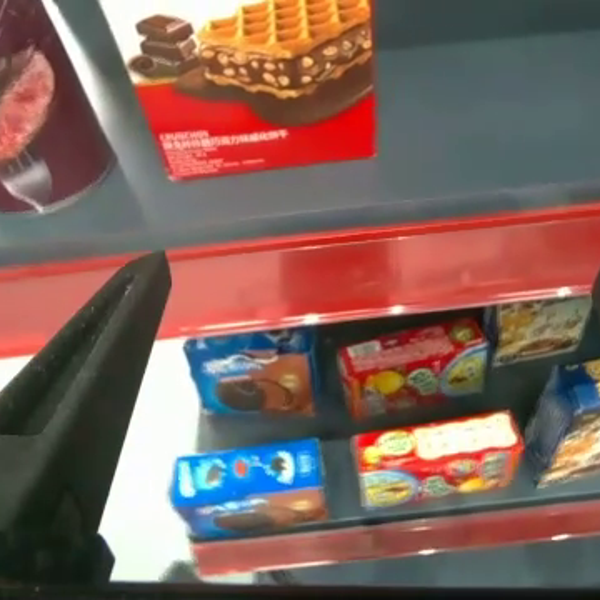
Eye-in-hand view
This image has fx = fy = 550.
Along the viewing direction, how far away is the orange box near (429, 460)? Report lengths in m. No need to be exact. Answer in JSON.
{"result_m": 0.45}
How far is the wafer box near (247, 69) located from the orange box near (429, 460)? Report lengths in m. No need to be exact. Answer in JSON.
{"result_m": 0.35}
What length does the orange box near (429, 460) have? Report lengths in m. No need to be exact. Answer in JSON.
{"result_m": 0.14}
